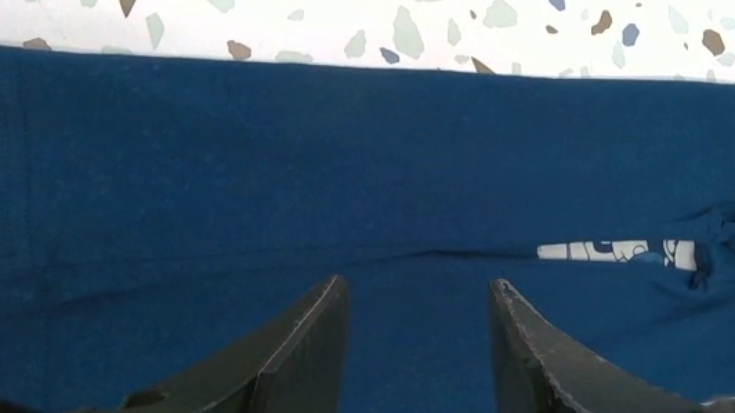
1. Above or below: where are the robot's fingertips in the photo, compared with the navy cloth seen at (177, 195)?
below
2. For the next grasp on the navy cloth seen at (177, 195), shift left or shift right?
left
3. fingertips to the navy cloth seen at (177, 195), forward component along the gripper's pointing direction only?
7.9 cm
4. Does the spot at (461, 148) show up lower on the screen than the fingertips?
no
